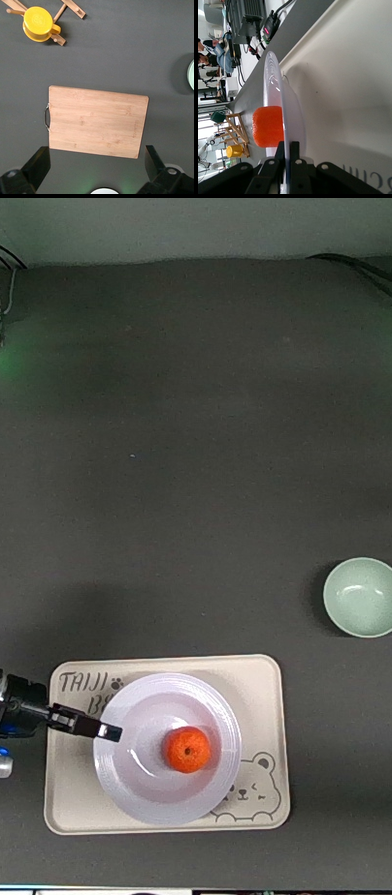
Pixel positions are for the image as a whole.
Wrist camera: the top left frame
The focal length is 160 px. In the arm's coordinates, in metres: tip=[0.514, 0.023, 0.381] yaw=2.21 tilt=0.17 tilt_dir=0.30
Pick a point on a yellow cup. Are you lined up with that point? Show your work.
Yellow cup: pixel (38, 24)
Going straight down, the gripper lands at: (111, 84)
Gap right in the picture ≈ -0.171 m
Gap up in the picture ≈ 0.172 m
Picture right, in the arm's axes = (cos(yaw), sin(yaw)) = (cos(2.21), sin(2.21)) = (-0.597, 0.803)
Picture up, in the arm's axes = (-sin(yaw), cos(yaw)) = (-0.803, -0.597)
Move = gap right × picture right + gap up × picture up = -0.171 × (-0.597, 0.803) + 0.172 × (-0.803, -0.597) = (-0.036, -0.240) m
Target = tip + move = (0.514, 0.023) + (-0.036, -0.240) = (0.478, -0.217) m
Length of the move = √((-0.036)² + (-0.240)²) = 0.243 m
Lined up (within 0.02 m)? 0.243 ≥ 0.02, so no
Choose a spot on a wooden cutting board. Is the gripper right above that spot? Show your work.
Wooden cutting board: pixel (96, 120)
Going straight down, the gripper lands at: (111, 84)
Gap right in the picture ≈ -0.052 m
Gap up in the picture ≈ -0.124 m
Picture right, in the arm's axes = (cos(yaw), sin(yaw)) = (cos(2.21), sin(2.21)) = (-0.597, 0.803)
Picture up, in the arm's axes = (-sin(yaw), cos(yaw)) = (-0.803, -0.597)
Move = gap right × picture right + gap up × picture up = -0.052 × (-0.597, 0.803) + (-0.124) × (-0.803, -0.597) = (0.131, 0.032) m
Target = tip + move = (0.514, 0.023) + (0.131, 0.032) = (0.645, 0.055) m
Length of the move = √(0.131² + 0.032²) = 0.135 m
Lined up (within 0.02 m)? 0.135 ≥ 0.02, so no
